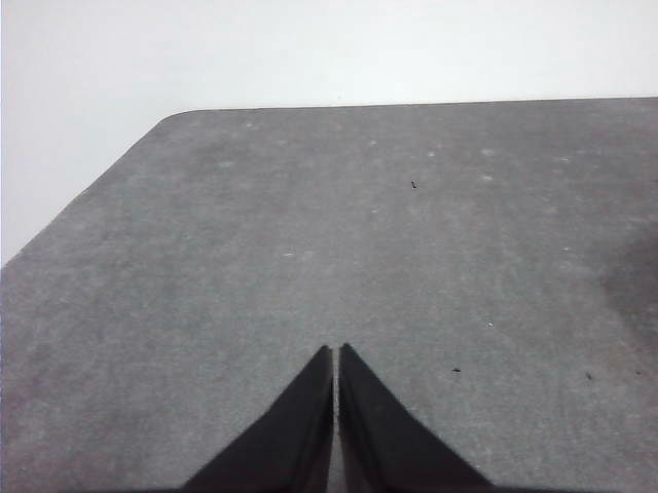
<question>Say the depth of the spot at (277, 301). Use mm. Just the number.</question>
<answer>325</answer>
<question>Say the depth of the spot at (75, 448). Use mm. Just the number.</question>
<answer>235</answer>
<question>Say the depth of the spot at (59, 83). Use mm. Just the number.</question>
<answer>689</answer>
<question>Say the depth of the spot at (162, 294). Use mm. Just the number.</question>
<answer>337</answer>
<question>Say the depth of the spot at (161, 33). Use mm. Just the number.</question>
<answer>656</answer>
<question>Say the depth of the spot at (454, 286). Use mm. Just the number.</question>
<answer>331</answer>
